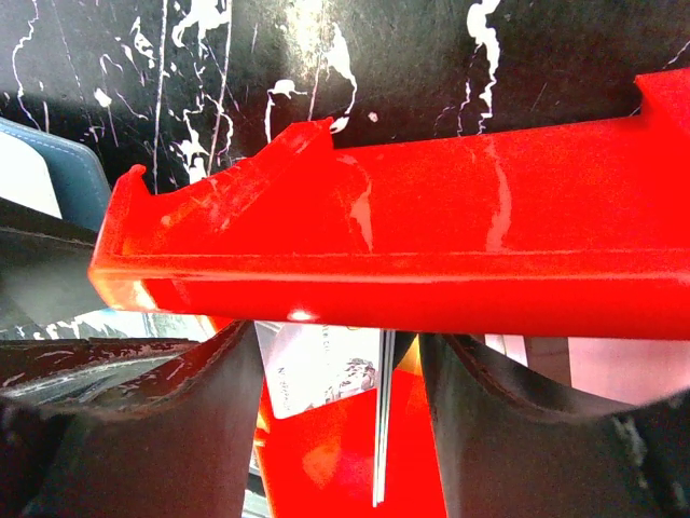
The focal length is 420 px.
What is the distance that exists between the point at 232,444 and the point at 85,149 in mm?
112

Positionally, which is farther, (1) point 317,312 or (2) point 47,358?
(2) point 47,358

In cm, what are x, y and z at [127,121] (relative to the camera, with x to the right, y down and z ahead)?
(-8.0, -5.1, 15.1)

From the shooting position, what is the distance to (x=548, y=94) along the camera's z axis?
0.11 meters

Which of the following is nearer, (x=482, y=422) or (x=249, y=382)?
(x=482, y=422)

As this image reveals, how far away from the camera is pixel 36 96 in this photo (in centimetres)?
15.7

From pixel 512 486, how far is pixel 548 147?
7.4cm

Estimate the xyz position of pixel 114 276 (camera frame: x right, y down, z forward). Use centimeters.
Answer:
(-4.2, 0.2, 7.6)

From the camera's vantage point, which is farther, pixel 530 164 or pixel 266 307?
pixel 530 164

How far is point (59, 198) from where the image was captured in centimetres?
16.1

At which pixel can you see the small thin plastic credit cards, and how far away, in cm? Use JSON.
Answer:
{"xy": [318, 372], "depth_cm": 14.6}

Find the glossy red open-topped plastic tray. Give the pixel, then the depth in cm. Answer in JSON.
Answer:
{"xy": [431, 270], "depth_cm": 5.7}

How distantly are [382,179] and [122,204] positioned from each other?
6.2 cm

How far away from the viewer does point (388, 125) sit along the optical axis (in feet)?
0.41

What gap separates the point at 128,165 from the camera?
0.538 feet

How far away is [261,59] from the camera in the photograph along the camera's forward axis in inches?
4.86

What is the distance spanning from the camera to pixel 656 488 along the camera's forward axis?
0.137 ft

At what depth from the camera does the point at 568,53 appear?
0.10 metres

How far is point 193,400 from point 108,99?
4.82 inches
